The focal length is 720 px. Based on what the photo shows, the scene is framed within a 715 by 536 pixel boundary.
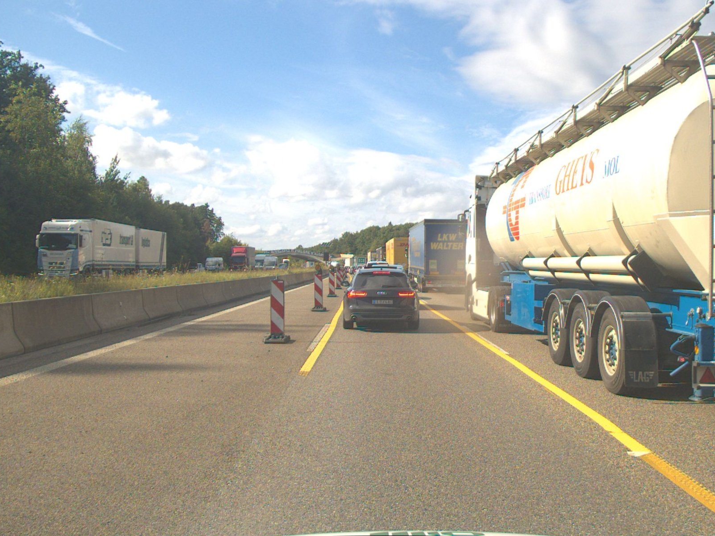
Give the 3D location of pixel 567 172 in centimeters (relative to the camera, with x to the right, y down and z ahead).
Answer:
(318, -138, 1078)

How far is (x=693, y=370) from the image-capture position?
7041 mm

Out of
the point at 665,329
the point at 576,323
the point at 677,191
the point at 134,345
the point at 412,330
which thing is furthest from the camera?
the point at 412,330

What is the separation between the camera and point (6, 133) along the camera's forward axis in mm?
59587

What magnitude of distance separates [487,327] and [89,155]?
60191 millimetres

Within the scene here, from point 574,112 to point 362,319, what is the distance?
763cm

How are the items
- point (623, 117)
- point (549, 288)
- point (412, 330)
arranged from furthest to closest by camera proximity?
point (412, 330)
point (549, 288)
point (623, 117)

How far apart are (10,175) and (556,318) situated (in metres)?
56.9

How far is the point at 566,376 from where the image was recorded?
395 inches

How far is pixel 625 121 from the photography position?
8893 millimetres

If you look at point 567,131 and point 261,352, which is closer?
point 567,131

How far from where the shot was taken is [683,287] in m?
8.20

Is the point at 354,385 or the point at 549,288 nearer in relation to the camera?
the point at 354,385

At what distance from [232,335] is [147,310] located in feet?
16.0

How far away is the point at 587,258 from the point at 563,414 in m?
3.23

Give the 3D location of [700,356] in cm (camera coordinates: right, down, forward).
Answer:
(335, 83, 692)

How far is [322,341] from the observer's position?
14.6 meters

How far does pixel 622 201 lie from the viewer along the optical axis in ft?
27.5

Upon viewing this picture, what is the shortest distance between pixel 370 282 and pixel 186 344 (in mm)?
4654

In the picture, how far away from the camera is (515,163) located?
50.2ft

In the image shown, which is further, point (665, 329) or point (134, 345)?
point (134, 345)

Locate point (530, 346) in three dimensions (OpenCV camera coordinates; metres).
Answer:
(3.35, 1.45, 13.83)

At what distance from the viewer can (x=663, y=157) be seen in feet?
23.6
